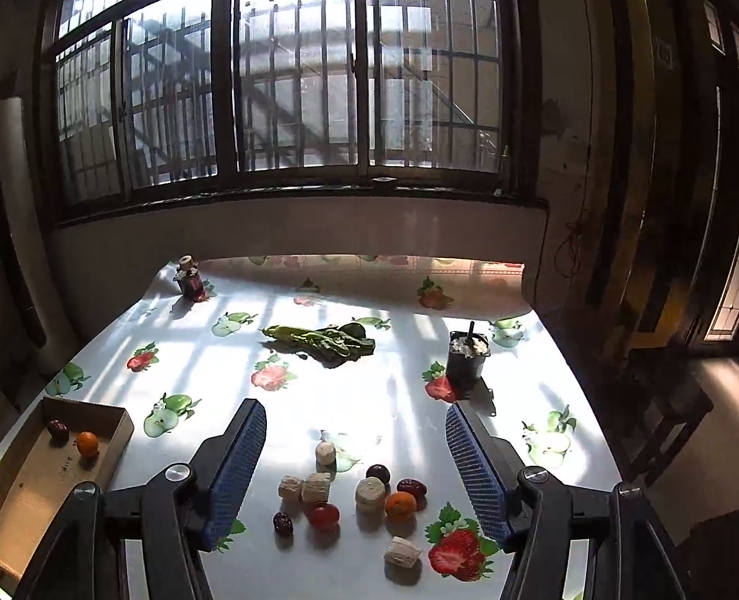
Seen from the camera, the point at 576,417 lies at a depth of 14.7 in.
The point at 204,141 is at a depth of 52.8 in.
The photo places the point at 513,95 at a depth of 44.5 in.
